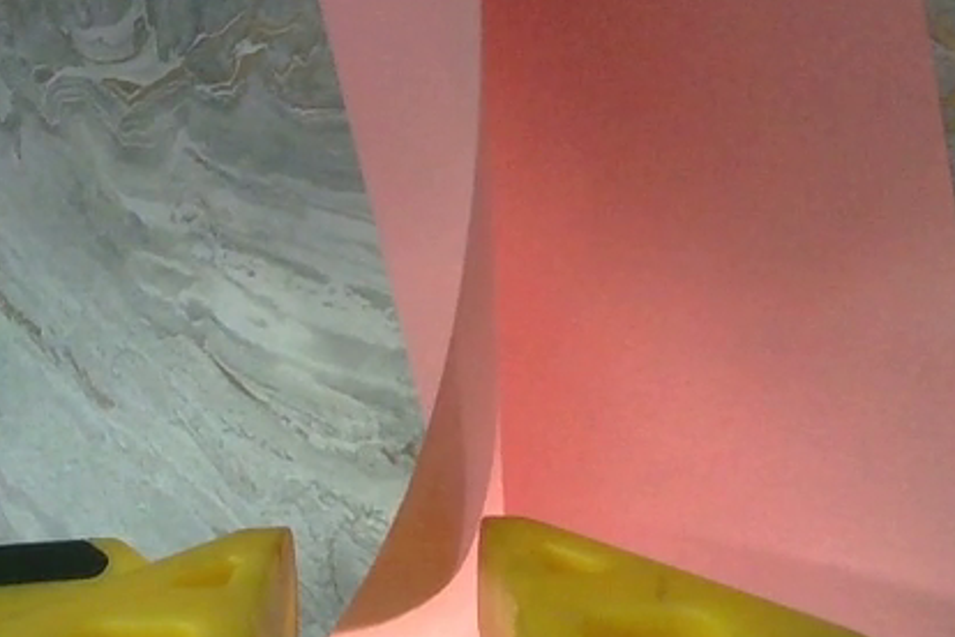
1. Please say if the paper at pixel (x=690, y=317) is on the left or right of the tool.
I'd say right.
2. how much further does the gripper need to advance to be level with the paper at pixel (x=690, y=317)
Approx. 1.6 inches.
